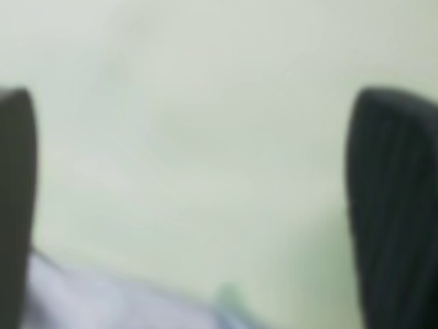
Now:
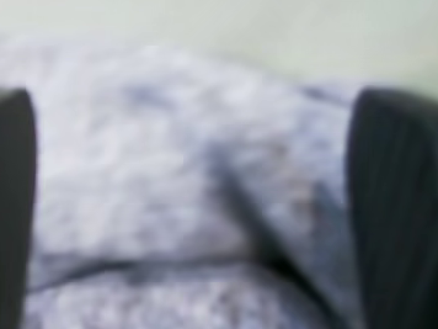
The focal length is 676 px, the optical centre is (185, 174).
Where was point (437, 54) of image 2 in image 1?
out of view
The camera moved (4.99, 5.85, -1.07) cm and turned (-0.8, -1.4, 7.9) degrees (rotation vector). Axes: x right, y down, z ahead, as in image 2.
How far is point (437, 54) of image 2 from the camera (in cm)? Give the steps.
Match in image 1: out of view, so can't triangulate
Depth: about 16.7 cm
